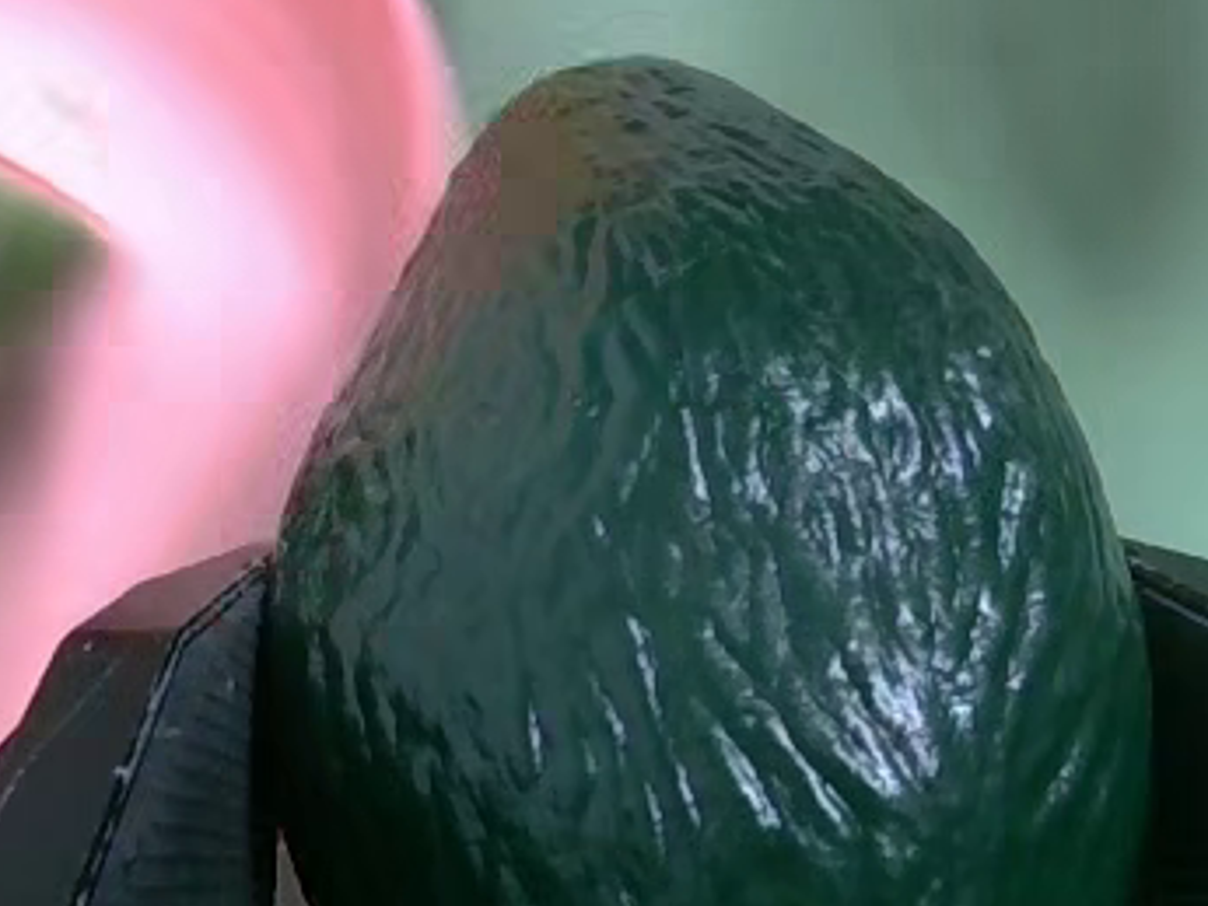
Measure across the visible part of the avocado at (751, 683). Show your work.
Actual size ~ 5.6 cm
Edge pixels: (312, 448), (1139, 892)
Apparent size = sqrt((1139 - 312)**2 + (892 - 448)**2) = 939 px
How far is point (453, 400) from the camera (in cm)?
8.2
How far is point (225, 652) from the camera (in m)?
0.085
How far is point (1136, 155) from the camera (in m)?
0.163
